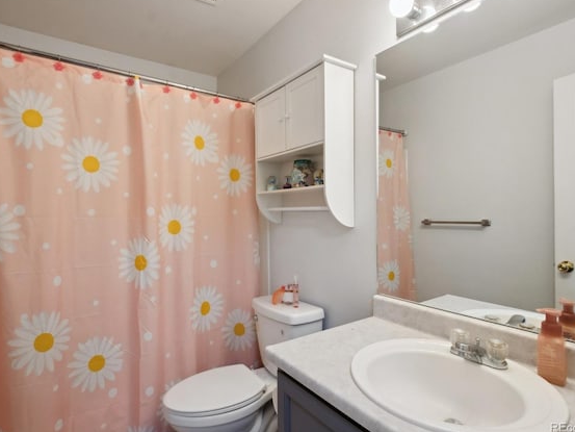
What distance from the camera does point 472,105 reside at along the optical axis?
100 cm

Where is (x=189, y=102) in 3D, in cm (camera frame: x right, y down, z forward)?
(-54, -63, 165)

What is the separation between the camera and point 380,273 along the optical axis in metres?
1.27

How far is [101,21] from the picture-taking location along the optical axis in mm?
1807

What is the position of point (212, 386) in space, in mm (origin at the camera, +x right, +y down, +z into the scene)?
(-345, 784, 1388)

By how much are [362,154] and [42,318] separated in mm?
1553

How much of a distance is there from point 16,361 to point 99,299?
1.18 feet

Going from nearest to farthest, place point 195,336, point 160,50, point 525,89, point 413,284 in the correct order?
1. point 525,89
2. point 413,284
3. point 195,336
4. point 160,50

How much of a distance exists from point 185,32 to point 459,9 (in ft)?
5.31

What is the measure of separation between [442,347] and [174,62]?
8.33 ft

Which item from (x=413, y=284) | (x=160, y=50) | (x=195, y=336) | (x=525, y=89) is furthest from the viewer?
(x=160, y=50)

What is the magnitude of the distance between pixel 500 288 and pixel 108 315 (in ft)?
5.30

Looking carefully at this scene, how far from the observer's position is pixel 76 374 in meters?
1.35

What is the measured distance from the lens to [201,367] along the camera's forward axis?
1.69 meters

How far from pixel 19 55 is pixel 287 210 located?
137cm

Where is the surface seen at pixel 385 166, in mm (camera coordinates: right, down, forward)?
(406, -208, 1257)

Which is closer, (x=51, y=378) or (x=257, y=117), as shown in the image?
(x=51, y=378)

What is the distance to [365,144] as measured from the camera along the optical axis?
1.31 metres

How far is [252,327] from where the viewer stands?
1854mm

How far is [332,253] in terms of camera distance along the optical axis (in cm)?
149

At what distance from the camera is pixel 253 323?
186 centimetres

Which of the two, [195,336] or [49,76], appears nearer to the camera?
[49,76]

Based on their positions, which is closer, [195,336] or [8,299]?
[8,299]
